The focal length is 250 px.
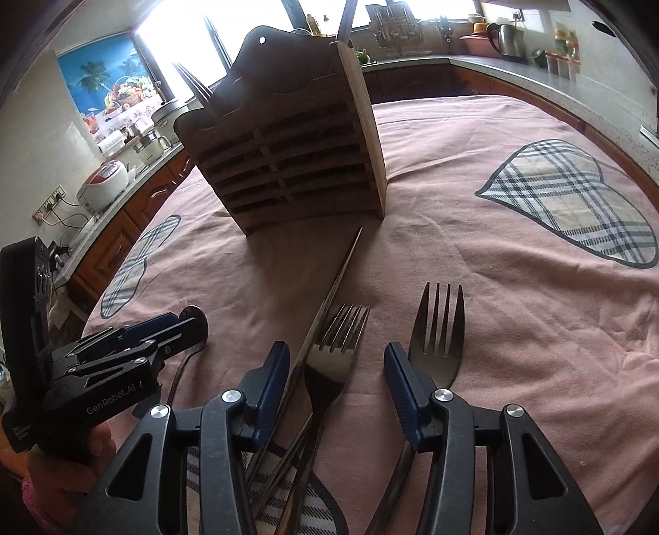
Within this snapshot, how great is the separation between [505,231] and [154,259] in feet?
1.268

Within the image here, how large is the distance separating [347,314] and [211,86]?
2329 millimetres

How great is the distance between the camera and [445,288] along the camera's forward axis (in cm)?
13.5

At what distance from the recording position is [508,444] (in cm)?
5.0

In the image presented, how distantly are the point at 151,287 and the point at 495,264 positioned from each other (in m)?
0.328

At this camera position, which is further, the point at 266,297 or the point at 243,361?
the point at 266,297

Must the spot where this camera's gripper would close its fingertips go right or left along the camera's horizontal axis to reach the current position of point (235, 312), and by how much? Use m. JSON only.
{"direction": "left", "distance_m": 0.074}

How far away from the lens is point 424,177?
211mm

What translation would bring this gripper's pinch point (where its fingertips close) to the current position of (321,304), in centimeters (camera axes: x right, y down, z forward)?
(-0.9, -2.3, 2.6)

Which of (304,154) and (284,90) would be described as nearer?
(284,90)

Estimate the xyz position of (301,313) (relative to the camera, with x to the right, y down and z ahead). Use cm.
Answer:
(-2.1, 1.9, 15.6)

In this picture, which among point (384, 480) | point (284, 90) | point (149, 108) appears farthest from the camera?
point (149, 108)

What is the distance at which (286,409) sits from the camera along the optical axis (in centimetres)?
11.8

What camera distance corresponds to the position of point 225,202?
0.210 meters

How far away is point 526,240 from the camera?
13.4 cm

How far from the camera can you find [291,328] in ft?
0.495

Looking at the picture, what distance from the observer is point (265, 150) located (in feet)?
0.533

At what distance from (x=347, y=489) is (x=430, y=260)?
13.7cm

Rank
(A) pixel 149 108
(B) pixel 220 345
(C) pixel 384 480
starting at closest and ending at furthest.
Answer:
(C) pixel 384 480 < (B) pixel 220 345 < (A) pixel 149 108

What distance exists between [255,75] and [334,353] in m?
0.179

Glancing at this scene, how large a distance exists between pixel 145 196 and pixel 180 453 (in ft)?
4.121

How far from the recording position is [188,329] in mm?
155

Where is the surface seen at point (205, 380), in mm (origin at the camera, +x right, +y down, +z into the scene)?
(-86, 65, 144)

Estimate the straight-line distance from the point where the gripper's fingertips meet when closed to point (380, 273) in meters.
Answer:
0.058

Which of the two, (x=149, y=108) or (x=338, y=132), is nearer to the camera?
(x=338, y=132)

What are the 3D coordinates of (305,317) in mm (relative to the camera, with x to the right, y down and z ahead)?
(-18, 22, 153)

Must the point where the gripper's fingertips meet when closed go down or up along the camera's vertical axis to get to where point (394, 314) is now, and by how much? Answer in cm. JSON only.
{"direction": "up", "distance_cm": 1.9}
